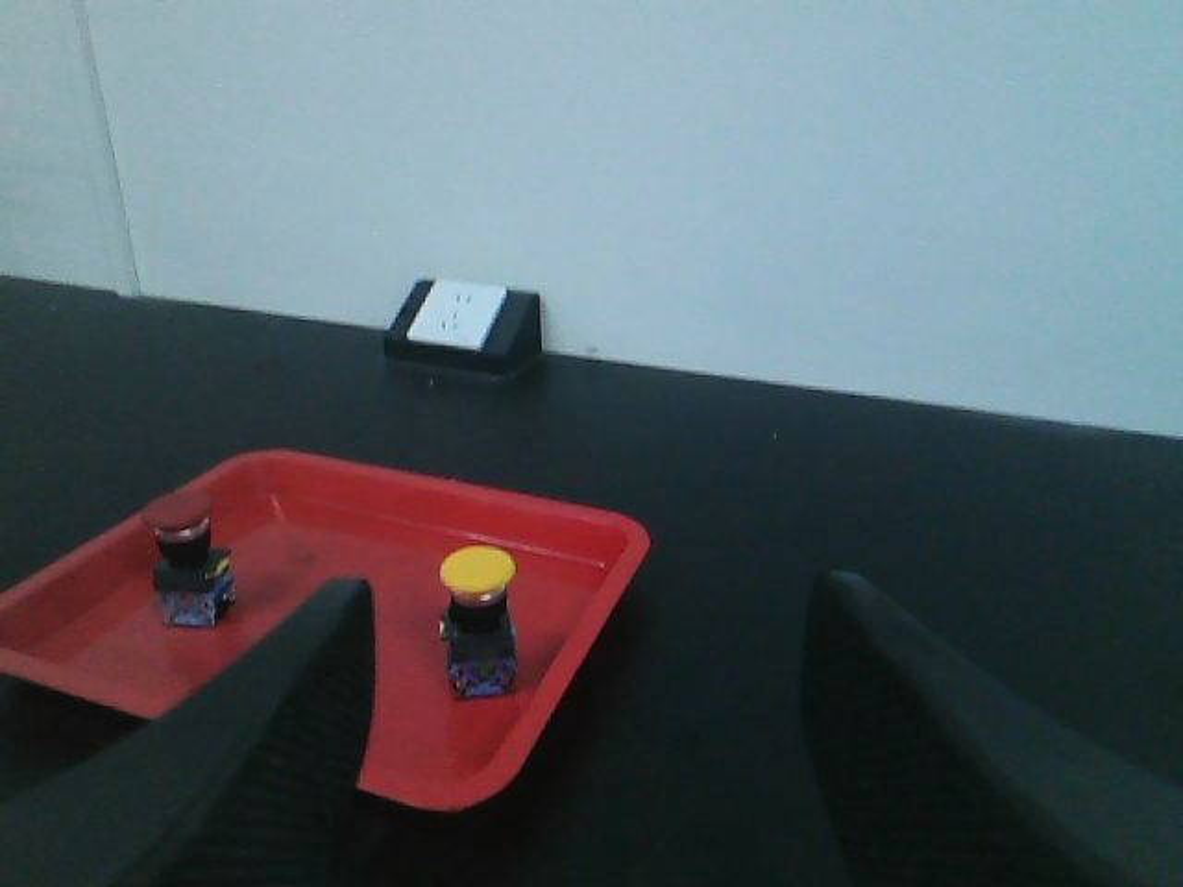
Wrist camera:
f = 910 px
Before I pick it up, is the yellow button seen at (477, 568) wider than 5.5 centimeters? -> no
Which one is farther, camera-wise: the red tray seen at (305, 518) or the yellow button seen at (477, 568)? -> the red tray
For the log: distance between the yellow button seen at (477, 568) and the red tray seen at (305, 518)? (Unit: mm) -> 248 millimeters
